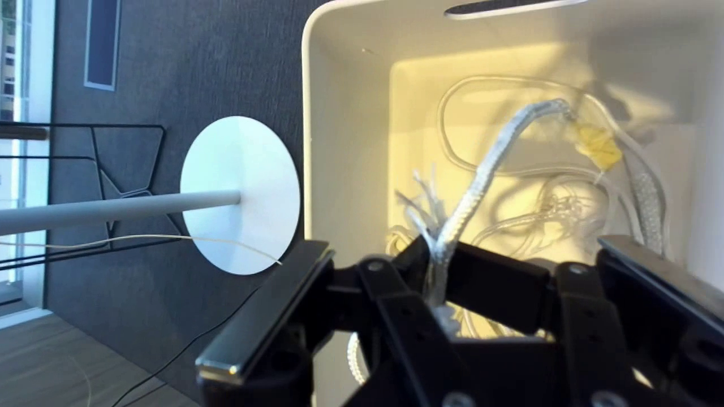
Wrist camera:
For this image, is pixel <134, 186> less than 0.99 metres away from the camera? Answer in JSON. -> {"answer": false}
If I'm looking through this camera, how far away is pixel <120, 136>, in m? No need to be exact. Answer in JSON. -> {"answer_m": 1.8}
How far is pixel <106, 184> from where the picture was taken, in m? No need to be exact. Answer in JSON. -> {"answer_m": 1.8}
How much farther into the scene does pixel <30, 104> lie than pixel <611, 164>, in m? No need to be exact. Answer in JSON. -> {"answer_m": 1.7}
how far away is pixel <54, 271> from the camera in this shot
Report lengths in m. No need to be exact. Answer in JSON. -> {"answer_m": 2.1}
Pixel <20, 105> is how far from the camera, in m? No need to be exact. Answer in JSON. -> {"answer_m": 2.1}
